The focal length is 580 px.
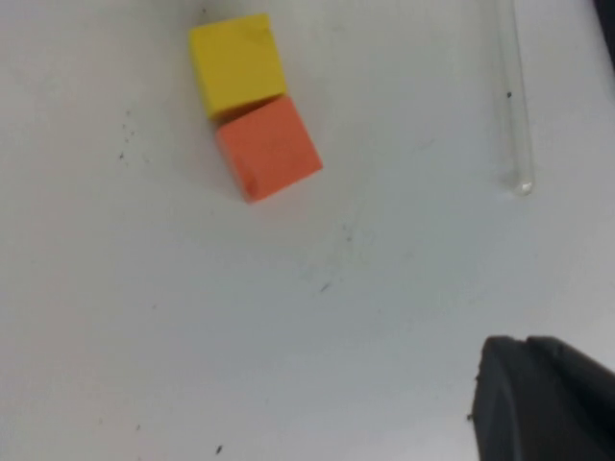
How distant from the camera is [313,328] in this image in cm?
31.0

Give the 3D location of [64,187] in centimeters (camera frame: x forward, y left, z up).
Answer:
(29.0, 12.0, 2.3)

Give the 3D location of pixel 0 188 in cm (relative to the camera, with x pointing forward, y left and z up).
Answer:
(28.7, 15.1, 2.3)

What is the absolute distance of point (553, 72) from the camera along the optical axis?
1.121ft

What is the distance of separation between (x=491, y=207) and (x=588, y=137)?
0.235 feet

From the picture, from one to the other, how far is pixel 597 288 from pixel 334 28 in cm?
20.7

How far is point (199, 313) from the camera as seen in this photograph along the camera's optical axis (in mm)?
298

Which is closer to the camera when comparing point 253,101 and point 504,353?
point 504,353

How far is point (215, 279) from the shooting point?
0.301 meters

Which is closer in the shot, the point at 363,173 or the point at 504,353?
the point at 504,353

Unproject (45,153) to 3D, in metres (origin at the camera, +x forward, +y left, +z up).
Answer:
(0.290, 0.130, 0.040)

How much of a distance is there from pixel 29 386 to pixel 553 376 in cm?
26.1

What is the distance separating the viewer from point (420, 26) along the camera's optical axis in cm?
33.3

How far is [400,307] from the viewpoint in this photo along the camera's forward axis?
31.8 cm

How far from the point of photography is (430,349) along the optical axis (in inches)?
12.58

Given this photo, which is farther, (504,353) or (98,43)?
(98,43)

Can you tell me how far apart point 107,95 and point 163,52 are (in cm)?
3.7

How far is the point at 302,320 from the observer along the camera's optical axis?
1.015 ft

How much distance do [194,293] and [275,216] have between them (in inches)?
2.29

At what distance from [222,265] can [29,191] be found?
100mm

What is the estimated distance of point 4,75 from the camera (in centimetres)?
29.0
